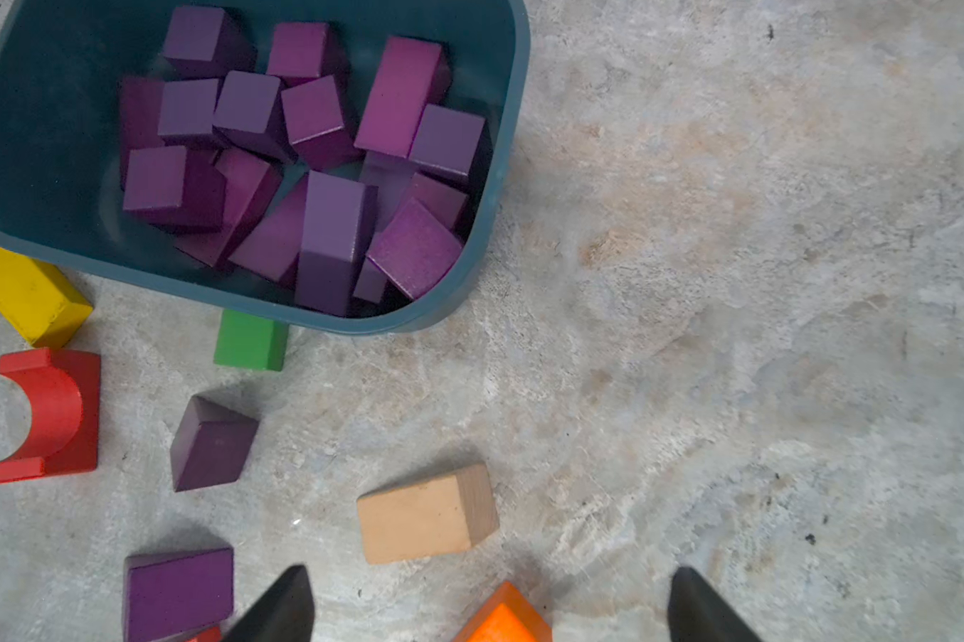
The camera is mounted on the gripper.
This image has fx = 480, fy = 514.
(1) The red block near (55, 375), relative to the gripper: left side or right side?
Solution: Left
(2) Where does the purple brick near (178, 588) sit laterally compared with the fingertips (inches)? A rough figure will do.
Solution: Left by 6 in
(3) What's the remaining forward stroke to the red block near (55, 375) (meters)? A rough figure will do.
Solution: About 0.14 m
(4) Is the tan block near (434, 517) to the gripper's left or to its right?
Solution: Left
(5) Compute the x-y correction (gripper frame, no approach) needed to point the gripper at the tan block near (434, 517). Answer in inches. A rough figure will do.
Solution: Left by 1 in, down by 3 in
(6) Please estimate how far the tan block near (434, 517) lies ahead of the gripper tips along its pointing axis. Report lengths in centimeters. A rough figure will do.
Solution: About 9 cm
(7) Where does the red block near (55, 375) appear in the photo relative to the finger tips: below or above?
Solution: Above
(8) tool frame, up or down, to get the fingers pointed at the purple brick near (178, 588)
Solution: Down
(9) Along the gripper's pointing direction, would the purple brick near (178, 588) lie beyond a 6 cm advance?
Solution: Yes
